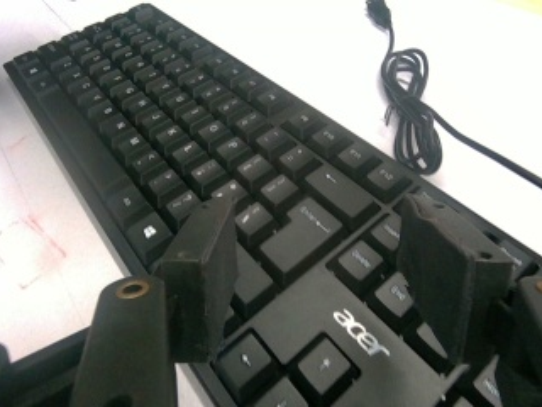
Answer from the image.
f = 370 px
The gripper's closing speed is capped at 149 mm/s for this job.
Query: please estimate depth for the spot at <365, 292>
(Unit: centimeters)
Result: 14.0 cm.
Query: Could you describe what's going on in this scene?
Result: A black Acer keyboard lies on a pale surface, with a bundled black cable behind it. Two dark gripper fingers reach in from the bottom of the view, over the keys.
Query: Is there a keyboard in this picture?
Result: Yes, there is.
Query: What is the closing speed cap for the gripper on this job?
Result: The gripper's closing speed is capped at 149 mm/s.
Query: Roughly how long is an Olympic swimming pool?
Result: About 50 metres.
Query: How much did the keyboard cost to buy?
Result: The photo doesn't show what was paid for it, so I can't tell.
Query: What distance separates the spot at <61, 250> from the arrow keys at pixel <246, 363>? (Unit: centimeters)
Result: 11.9 cm.
